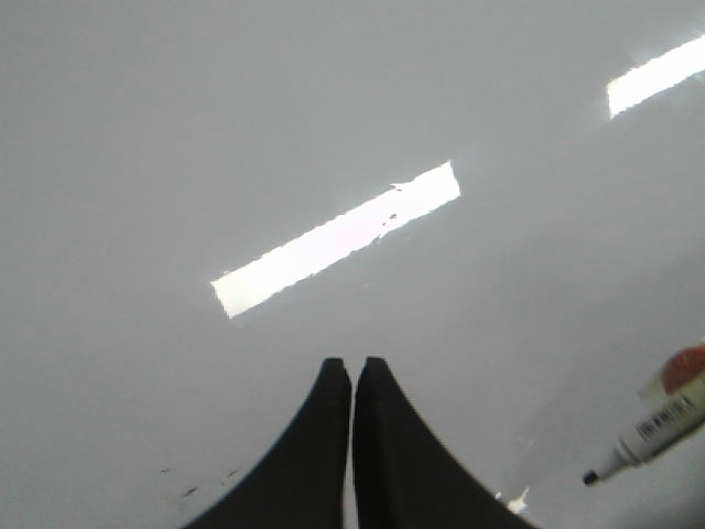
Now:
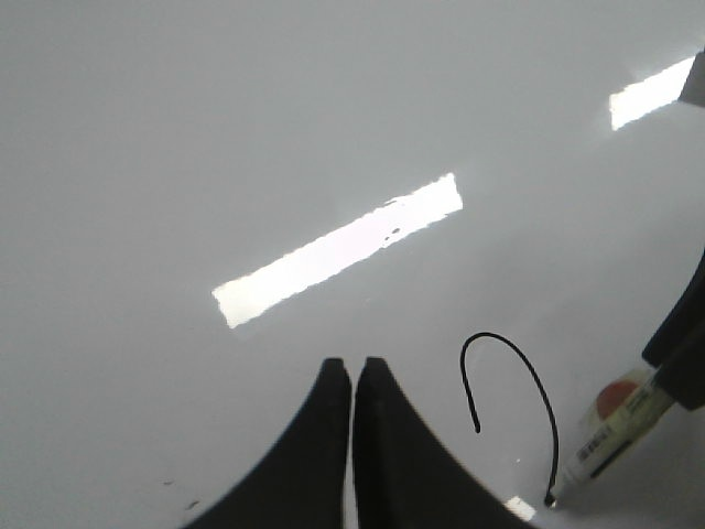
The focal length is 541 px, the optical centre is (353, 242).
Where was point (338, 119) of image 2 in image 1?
[335, 106]
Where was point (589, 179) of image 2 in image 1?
[589, 164]
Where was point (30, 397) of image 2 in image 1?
[27, 387]
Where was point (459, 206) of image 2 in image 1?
[458, 194]
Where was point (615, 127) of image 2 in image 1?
[613, 112]
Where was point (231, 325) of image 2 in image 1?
[230, 315]
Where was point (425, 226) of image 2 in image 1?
[424, 213]
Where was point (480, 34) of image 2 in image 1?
[479, 19]
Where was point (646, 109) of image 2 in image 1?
[647, 93]
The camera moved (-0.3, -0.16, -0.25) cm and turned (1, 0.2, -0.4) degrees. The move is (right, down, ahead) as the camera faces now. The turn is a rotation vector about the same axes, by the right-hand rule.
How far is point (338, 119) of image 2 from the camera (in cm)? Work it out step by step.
Same point in image 1: (335, 106)
Lens distortion: small
With the camera's turn undone = (335, 106) rotated by (-1, -0.2, 0.4) degrees = (334, 116)
Disparity in x = 334 − 338 = -4 px, too small to triangulate
Estimated depth ≈ 41.0 cm
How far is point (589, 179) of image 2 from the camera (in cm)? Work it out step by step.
Same point in image 1: (589, 164)
Lens distortion: small
With the camera's turn undone = (589, 164) rotated by (-1, -0.2, 0.4) degrees = (587, 175)
Disparity in y = 175 − 179 = -4 px, too small to triangulate
Estimated depth ≈ 39.3 cm
